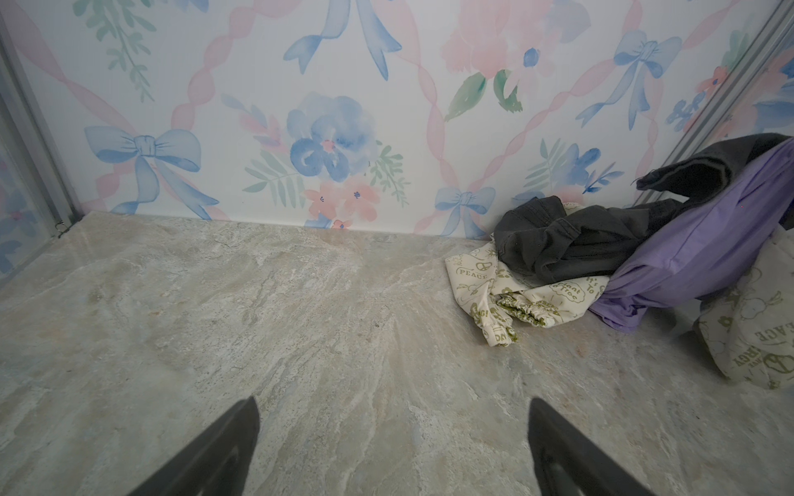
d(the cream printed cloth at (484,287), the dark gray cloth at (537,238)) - 14 cm
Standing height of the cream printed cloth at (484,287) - 7 cm
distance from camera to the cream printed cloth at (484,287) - 45 cm
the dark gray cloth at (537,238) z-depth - 49 cm
